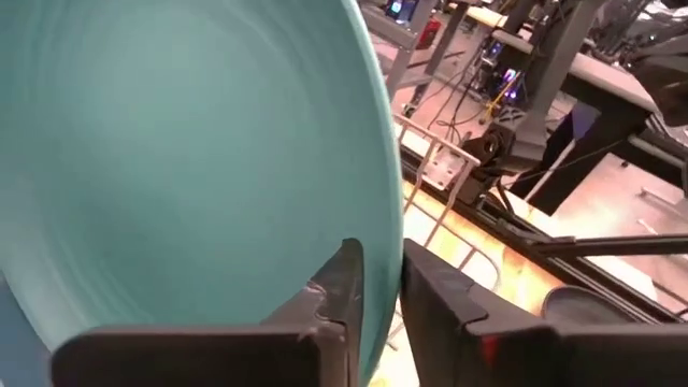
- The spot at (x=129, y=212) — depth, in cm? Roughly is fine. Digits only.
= 16
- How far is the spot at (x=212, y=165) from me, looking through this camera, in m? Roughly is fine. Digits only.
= 0.15
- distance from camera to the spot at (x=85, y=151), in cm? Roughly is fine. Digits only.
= 16
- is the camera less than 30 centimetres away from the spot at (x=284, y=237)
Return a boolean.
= True
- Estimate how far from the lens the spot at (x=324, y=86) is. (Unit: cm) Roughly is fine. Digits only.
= 11
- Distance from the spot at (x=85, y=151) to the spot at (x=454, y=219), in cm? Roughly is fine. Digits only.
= 51
